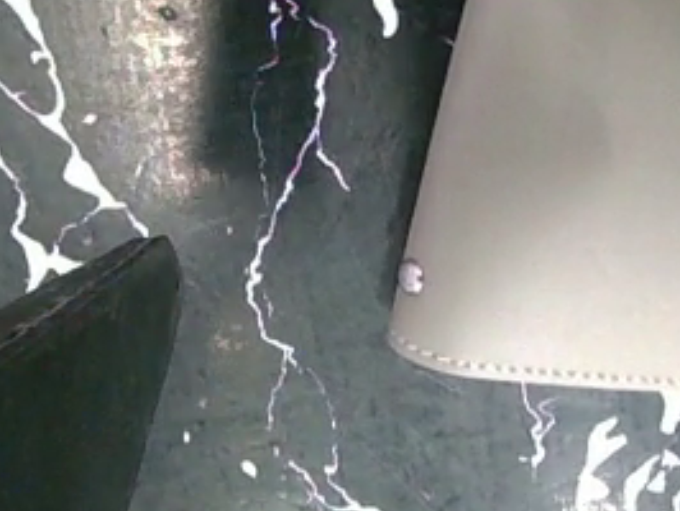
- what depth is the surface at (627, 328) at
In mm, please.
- about 189 mm
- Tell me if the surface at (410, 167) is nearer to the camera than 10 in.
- yes
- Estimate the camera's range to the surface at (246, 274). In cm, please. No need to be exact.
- about 21 cm
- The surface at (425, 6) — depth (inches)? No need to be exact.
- about 7 in
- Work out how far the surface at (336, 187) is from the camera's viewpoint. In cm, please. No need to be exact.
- about 20 cm
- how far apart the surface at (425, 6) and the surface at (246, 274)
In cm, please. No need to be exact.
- about 7 cm
